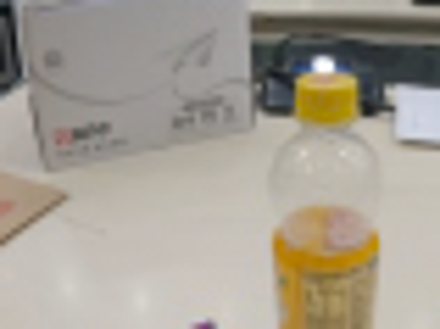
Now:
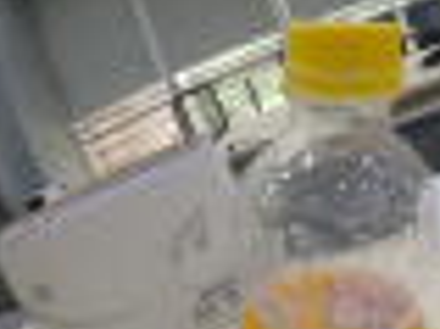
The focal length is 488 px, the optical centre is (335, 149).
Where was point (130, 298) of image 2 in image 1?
[127, 88]
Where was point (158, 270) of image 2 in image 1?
[159, 72]
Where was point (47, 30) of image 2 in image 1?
out of view
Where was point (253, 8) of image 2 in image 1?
out of view
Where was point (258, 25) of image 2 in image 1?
out of view
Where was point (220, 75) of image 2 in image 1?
out of view
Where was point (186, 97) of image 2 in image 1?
out of view
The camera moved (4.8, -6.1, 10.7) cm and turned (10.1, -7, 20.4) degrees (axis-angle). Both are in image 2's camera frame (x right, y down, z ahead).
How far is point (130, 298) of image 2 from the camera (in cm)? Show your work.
In image 1: (127, 88)
Lens distortion: too large to triangulate
Depth: about 52.0 cm
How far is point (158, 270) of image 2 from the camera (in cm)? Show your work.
In image 1: (159, 72)
Lens distortion: too large to triangulate
Depth: about 53.5 cm
